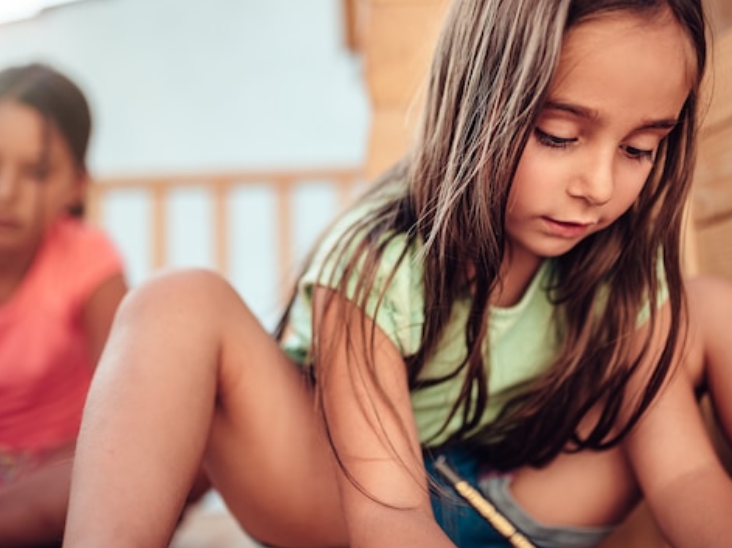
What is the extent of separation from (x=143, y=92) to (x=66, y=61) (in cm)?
31

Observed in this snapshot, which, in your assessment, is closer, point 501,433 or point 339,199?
point 501,433

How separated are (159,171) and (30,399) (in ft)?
5.35

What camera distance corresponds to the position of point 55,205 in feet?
5.18

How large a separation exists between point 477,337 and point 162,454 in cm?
32

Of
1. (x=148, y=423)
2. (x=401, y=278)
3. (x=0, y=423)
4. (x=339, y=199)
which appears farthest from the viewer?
(x=339, y=199)

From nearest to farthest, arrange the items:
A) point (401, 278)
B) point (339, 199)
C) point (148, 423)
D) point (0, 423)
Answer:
1. point (148, 423)
2. point (401, 278)
3. point (0, 423)
4. point (339, 199)

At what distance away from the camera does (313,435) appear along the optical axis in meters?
0.79

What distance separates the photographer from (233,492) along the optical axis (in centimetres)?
83

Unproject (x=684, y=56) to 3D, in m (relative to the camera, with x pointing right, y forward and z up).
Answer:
(0.27, 0.71, 0.18)

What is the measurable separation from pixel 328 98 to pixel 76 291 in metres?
2.11

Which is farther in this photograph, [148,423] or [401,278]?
[401,278]

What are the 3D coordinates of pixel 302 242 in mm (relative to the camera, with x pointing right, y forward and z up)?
(-217, 3015, 107)

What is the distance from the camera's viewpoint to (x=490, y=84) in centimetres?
73

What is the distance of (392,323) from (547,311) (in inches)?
8.6

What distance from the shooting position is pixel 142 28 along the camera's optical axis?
353cm

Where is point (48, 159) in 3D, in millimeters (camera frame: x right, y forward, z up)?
(-557, 1570, 203)

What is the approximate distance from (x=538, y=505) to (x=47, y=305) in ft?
3.34

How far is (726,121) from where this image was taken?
103 centimetres

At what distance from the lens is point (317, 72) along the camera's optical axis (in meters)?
3.55

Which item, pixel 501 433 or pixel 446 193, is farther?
pixel 501 433

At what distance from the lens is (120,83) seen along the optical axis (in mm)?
3512

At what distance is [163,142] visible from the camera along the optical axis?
11.5 ft
